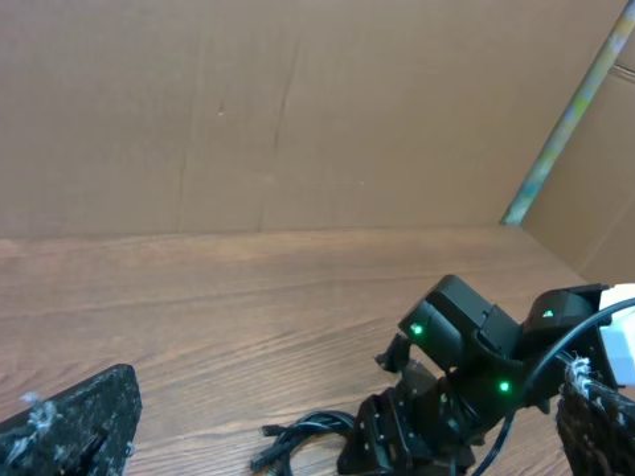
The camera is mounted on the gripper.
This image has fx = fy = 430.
Depth reading at the point at (438, 315)?
Answer:
14.1 in.
What's the front-to-back distance from the point at (200, 431) to the cardboard wall located at (261, 119), relative to the camera?
Answer:
8.9 in.
Which one is less deep in the scene, the point at (479, 32) or the point at (404, 173)?
Answer:
The point at (479, 32).
Can you estimate how far the point at (404, 173) is from the cardboard wall located at (261, 119)?
Answer:
13.1 in.
